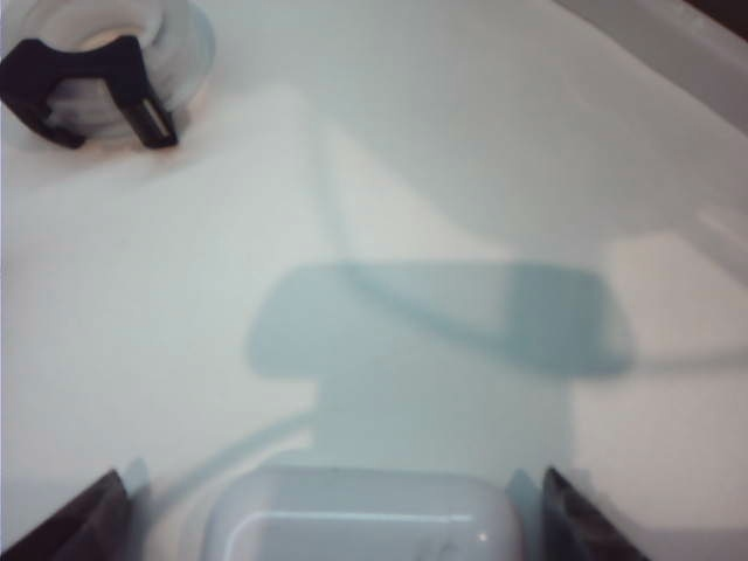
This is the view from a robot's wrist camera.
tool tip to the case seen at [364, 514]:
0.3 inches
